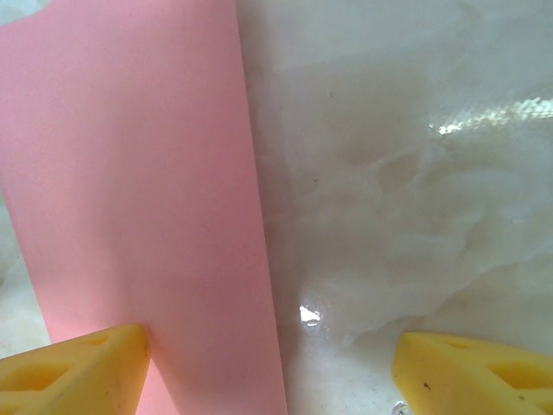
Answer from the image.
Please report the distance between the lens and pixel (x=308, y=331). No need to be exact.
It's about 9cm away.

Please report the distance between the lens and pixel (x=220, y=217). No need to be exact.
It's about 8cm away.

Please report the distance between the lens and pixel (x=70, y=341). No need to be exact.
It's about 8cm away.

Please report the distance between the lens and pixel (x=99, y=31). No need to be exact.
It's about 8cm away.

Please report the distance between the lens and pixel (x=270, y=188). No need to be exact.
It's about 8cm away.

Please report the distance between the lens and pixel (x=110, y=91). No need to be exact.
It's about 8cm away.

